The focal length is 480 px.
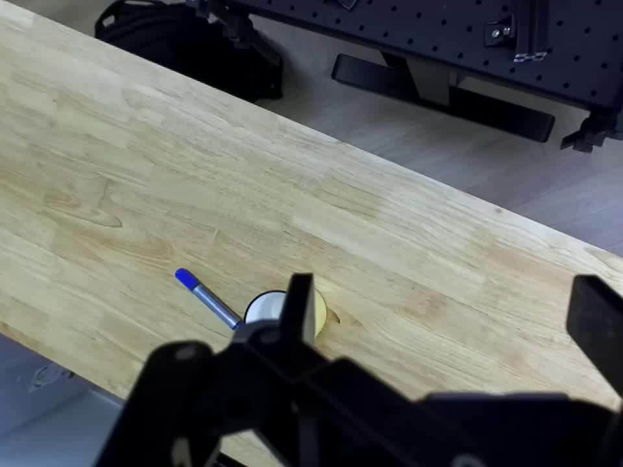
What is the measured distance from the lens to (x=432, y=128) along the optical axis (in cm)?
129.9

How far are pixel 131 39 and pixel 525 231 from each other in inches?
34.27

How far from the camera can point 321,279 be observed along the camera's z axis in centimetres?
68.8

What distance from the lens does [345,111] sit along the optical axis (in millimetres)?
1359

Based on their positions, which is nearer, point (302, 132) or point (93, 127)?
point (302, 132)

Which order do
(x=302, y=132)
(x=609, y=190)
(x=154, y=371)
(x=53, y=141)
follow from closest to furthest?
(x=154, y=371), (x=302, y=132), (x=53, y=141), (x=609, y=190)

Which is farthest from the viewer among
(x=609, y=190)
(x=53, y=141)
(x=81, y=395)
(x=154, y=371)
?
(x=81, y=395)

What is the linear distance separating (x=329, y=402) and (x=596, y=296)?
0.315 feet

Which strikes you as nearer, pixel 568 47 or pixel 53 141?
pixel 568 47

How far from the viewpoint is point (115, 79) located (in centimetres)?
75.2

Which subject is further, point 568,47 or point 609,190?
point 609,190

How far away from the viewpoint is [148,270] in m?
0.765

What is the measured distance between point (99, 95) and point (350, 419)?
0.794m

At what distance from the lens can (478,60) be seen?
52.9 cm

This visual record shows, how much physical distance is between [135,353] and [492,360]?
54.9cm

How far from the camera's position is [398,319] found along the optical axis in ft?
2.172

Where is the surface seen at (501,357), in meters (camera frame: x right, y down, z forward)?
(0.259, 0.169, 0.627)

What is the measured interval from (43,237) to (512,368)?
29.61 inches

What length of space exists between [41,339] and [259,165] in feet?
1.578

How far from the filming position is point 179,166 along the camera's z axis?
2.411 feet

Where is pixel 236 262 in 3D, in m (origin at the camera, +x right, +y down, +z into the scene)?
(-0.110, 0.043, 0.722)

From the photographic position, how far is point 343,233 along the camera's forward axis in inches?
26.49

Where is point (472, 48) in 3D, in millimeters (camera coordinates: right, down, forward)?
(183, -211, 529)
